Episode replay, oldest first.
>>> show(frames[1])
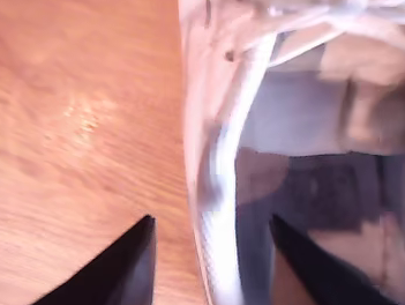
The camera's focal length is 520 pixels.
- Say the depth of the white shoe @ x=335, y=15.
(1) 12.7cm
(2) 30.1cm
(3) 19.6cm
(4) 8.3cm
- 1
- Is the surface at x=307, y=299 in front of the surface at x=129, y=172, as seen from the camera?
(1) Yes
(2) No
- 1
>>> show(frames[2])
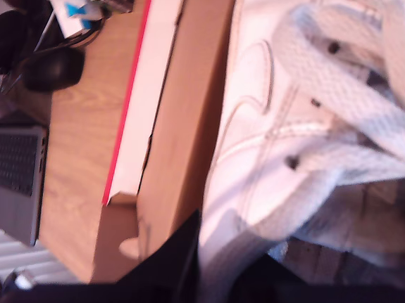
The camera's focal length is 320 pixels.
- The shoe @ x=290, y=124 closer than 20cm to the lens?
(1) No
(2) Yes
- 2
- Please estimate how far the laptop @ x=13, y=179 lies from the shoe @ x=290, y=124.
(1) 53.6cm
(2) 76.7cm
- 2
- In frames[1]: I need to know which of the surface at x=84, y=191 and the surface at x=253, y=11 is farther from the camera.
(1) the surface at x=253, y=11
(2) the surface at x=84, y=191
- 2
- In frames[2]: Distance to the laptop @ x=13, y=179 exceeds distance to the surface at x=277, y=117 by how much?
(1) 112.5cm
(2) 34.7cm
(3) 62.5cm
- 3
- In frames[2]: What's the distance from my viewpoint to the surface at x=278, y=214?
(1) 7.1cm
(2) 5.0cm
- 1
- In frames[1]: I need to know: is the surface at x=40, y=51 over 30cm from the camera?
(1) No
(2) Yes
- 1
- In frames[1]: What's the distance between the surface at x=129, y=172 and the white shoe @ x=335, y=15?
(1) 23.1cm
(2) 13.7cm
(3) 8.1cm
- 2
